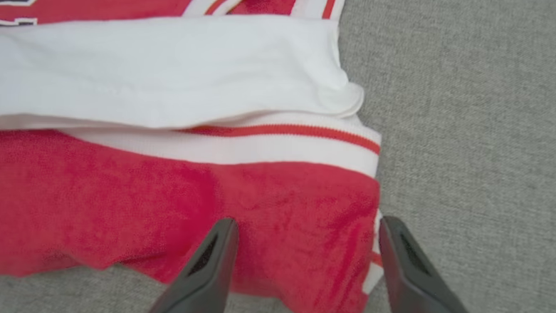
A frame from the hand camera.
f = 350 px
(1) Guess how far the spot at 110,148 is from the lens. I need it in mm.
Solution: 129
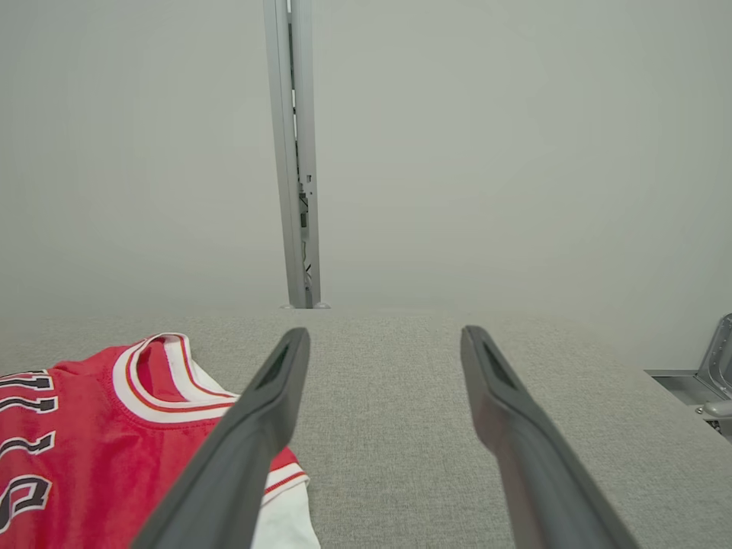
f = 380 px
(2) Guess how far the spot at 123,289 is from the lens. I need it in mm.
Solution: 777
